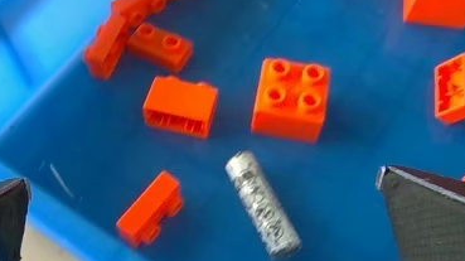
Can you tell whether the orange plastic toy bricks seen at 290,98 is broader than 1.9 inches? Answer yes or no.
no
